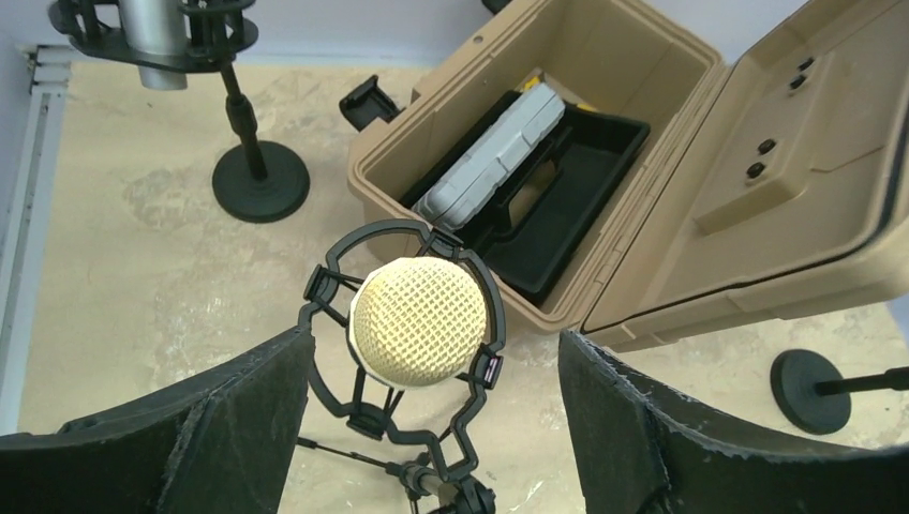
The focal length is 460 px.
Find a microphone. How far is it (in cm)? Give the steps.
Position in the image: (418, 305)
Endpoints: (349, 328), (485, 317)
Size in pixels = √((485 - 349)² + (328 - 317)²) = 136 px
Physical size ≈ 4.6 cm
Distance from the camera = focal length × physical size / size in pixels = 460 × 4.6 / 136 = 15.6 cm
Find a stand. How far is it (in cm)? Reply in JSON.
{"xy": [809, 386], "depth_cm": 59.8}
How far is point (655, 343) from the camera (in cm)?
31.6
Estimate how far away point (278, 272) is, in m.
0.523
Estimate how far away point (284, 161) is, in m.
0.559
